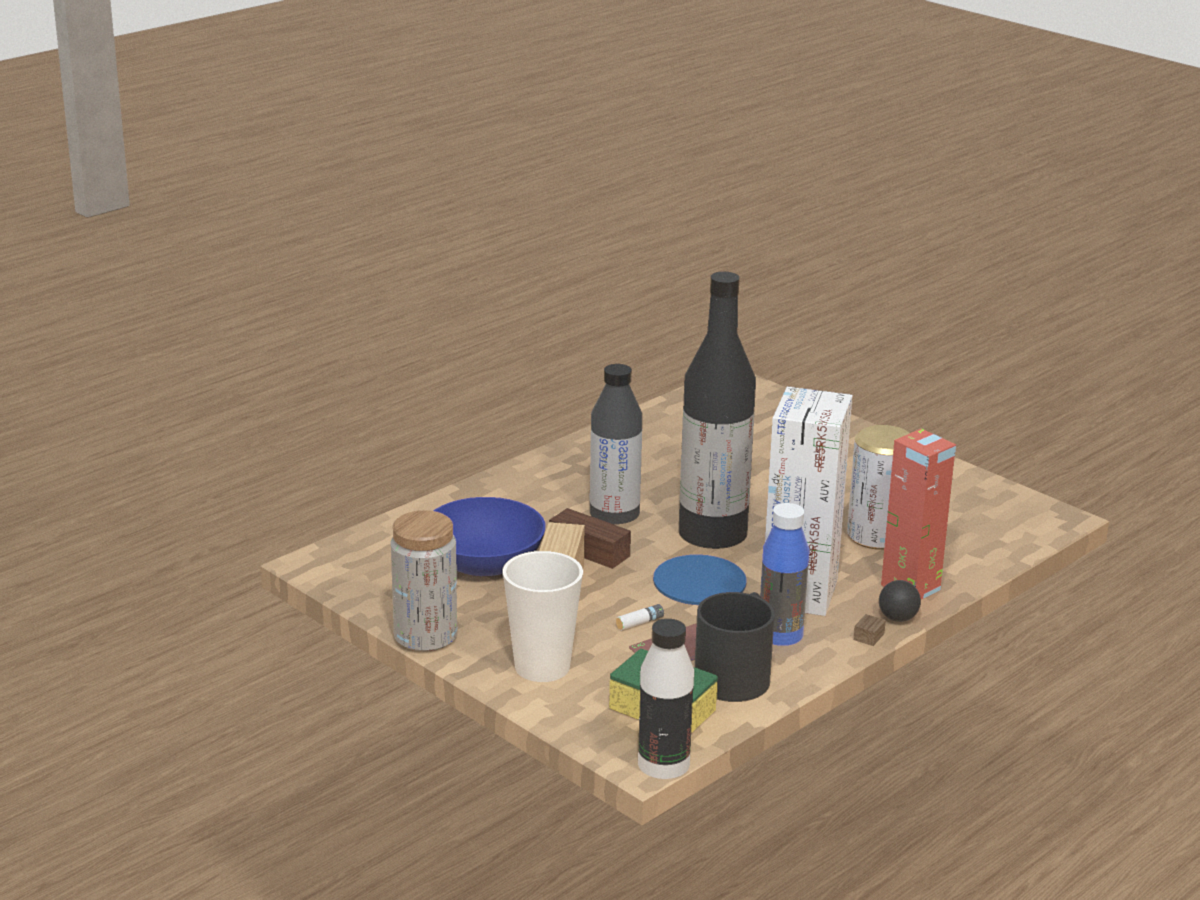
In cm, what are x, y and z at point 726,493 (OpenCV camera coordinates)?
(13.5, 4.6, 218.9)

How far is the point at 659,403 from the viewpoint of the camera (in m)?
2.537

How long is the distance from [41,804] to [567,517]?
1.209 metres

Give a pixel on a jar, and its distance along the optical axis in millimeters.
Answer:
(424,580), 1983 millimeters

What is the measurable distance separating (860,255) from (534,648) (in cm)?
319.5

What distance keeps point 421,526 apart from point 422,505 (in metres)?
0.310

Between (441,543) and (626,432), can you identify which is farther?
(626,432)

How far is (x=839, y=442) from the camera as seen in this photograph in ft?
6.594

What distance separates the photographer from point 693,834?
2976mm

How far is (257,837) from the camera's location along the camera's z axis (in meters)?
2.953

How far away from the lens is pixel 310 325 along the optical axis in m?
4.577

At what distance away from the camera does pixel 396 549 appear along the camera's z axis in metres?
1.983

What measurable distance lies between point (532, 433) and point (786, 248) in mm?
1190

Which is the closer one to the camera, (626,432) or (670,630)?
(670,630)

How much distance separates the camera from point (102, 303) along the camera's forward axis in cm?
466.7

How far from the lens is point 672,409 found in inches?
99.32

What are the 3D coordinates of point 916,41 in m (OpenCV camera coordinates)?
(1.032, -1.333, 6.697)

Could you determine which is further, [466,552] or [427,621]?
[466,552]

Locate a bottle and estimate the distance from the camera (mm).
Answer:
(666, 703), 1810 mm
